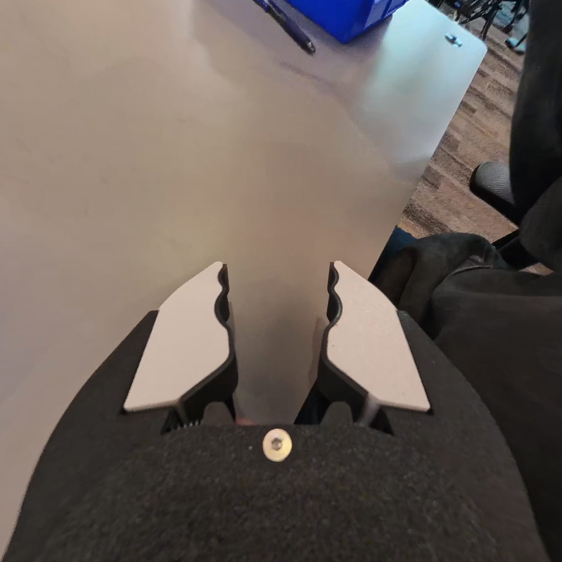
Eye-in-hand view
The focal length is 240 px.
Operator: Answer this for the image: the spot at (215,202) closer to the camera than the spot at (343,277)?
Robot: No.
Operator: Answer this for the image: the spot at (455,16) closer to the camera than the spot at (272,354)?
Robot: No.
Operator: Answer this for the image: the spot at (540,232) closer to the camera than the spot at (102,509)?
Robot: No.
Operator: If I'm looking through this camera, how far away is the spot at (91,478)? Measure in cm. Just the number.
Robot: 4.7
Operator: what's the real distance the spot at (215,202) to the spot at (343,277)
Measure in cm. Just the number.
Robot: 13.2
